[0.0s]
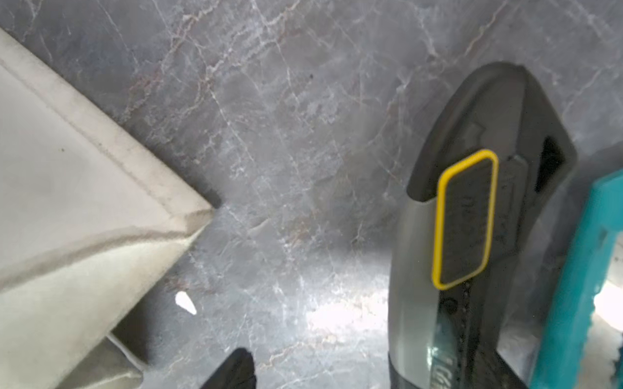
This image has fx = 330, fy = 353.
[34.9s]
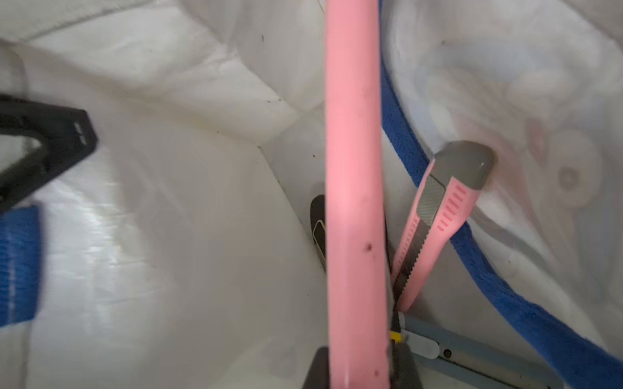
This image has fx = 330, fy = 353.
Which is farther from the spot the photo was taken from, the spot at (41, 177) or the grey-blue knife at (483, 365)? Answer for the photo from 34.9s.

The grey-blue knife at (483, 365) lies farther out.

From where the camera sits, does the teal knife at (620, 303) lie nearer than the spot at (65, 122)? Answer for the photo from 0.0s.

Yes.

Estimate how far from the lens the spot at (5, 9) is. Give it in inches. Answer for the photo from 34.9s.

It's 4.1 inches away.

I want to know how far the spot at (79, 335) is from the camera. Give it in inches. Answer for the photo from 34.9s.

The depth is 5.7 inches.

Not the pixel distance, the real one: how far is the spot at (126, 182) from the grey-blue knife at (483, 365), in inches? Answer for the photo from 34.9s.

9.6 inches

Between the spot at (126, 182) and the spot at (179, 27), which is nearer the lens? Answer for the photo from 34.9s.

The spot at (179, 27) is in front.

